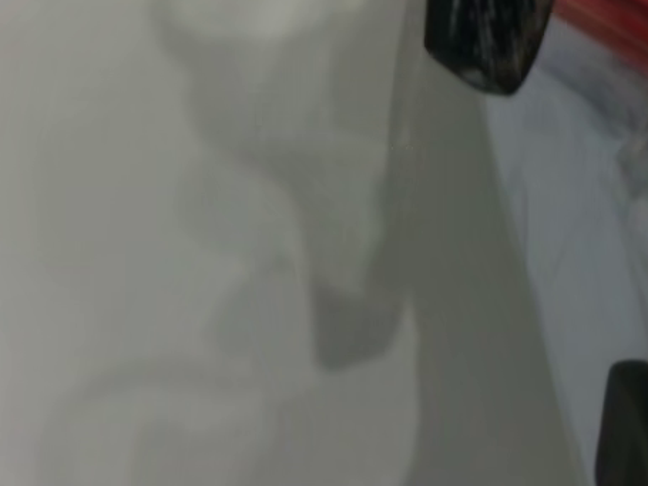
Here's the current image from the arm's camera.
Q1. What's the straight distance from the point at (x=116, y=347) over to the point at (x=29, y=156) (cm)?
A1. 6.5 centimetres.

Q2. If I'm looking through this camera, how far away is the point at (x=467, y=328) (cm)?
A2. 23.1 centimetres.

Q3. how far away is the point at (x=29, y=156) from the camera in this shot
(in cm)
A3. 24.9 centimetres.

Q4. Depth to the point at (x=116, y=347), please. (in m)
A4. 0.221 metres.

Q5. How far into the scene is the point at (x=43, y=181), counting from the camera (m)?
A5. 0.245 metres.

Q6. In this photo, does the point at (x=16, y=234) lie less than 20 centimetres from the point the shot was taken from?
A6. No.

